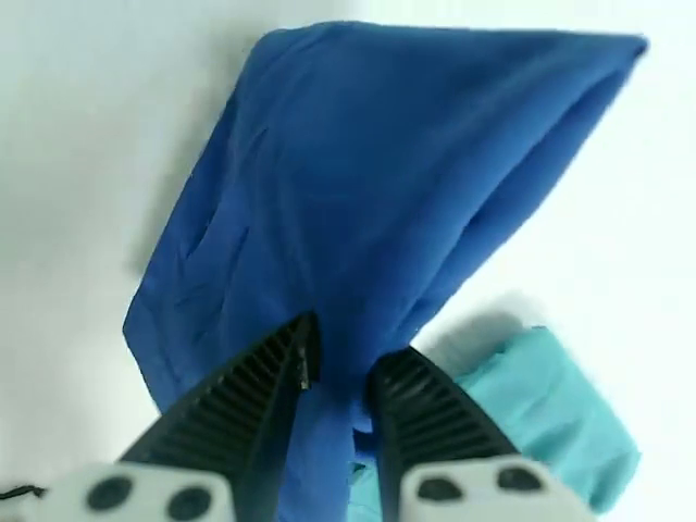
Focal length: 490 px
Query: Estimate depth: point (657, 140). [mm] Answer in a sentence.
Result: The distance from the camera to point (657, 140) is 271 mm.
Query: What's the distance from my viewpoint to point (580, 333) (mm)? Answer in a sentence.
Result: Relative to the camera, point (580, 333) sits at a depth of 289 mm.
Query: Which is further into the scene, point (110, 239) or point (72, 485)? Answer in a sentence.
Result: Between point (110, 239) and point (72, 485), the greater distance from the camera belongs to point (110, 239).
